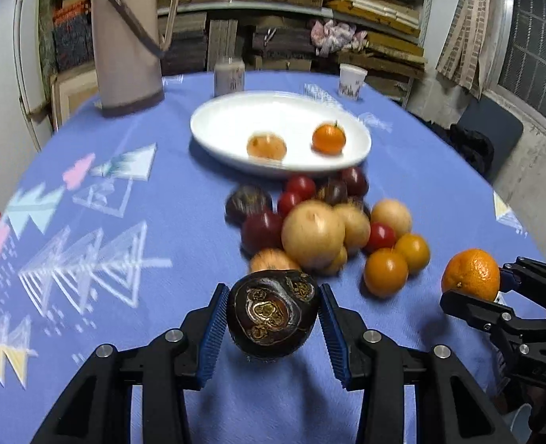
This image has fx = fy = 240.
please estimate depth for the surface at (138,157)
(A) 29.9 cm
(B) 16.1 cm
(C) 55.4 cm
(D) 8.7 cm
(A) 29.9 cm
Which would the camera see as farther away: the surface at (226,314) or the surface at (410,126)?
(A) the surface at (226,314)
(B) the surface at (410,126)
(B) the surface at (410,126)
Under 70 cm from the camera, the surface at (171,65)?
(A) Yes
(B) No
(B) No
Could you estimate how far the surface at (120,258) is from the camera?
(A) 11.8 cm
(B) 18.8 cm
(B) 18.8 cm
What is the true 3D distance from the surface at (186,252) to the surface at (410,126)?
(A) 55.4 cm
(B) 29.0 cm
(A) 55.4 cm
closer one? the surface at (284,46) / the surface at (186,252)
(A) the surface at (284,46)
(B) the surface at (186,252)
(B) the surface at (186,252)
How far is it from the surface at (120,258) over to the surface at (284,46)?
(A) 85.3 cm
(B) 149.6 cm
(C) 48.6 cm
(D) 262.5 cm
(B) 149.6 cm
